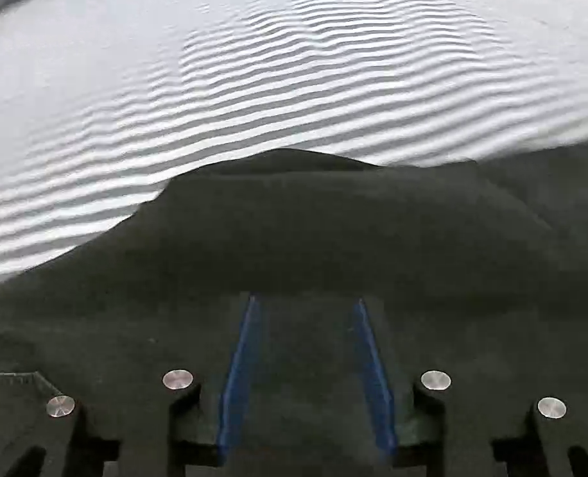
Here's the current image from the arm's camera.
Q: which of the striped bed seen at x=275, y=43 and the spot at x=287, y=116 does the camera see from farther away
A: The striped bed seen at x=275, y=43 is further away.
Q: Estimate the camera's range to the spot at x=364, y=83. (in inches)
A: 12.7 in from the camera.
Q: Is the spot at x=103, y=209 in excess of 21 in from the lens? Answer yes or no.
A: No.
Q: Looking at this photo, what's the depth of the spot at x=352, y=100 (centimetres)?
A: The depth is 30.7 cm.
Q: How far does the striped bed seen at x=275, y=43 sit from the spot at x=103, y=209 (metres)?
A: The distance is about 0.249 m.
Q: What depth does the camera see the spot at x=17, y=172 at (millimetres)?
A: The depth is 275 mm.
